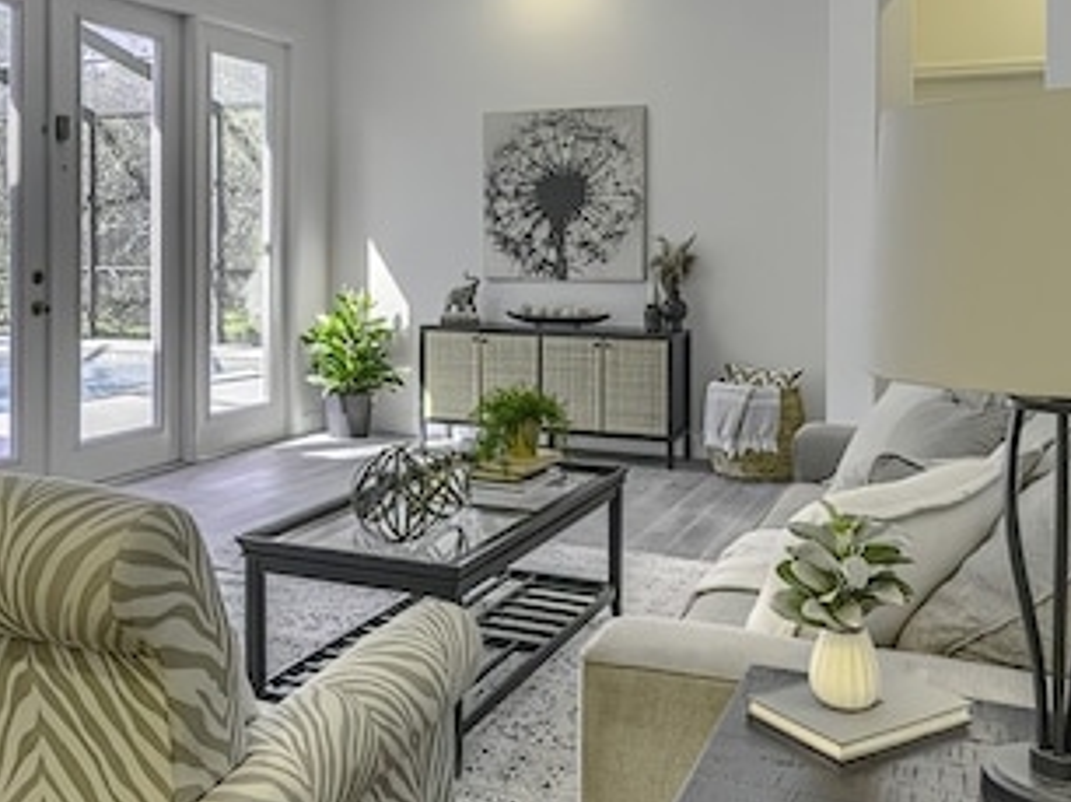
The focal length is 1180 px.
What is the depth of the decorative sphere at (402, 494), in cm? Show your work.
Opposite edges: (350, 496), (468, 495)
Actual size ≈ 29.2 cm
Size in pixels = √((468 − 350)² + (496 − 495)²) = 118 px
Distance = focal length × actual size ÷ size in pixels = 1180 × 29.2 ÷ 118 = 292.0 cm
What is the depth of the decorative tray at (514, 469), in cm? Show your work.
Opposite edges: (470, 475), (558, 462)
Actual size ≈ 26.0 cm
Size in pixels = √((558 − 470)² + (475 − 462)²) = 89 px
Distance = focal length × actual size ÷ size in pixels = 1180 × 26.0 ÷ 89 = 344.7 cm
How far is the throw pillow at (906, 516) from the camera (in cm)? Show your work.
Opposite edges: (745, 625), (1003, 447)
Actual size ≈ 47.0 cm
Size in pixels = √((1003 − 745)² + (625 − 447)²) = 313 px
Distance = focal length × actual size ÷ size in pixels = 1180 × 47.0 ÷ 313 = 177.2 cm
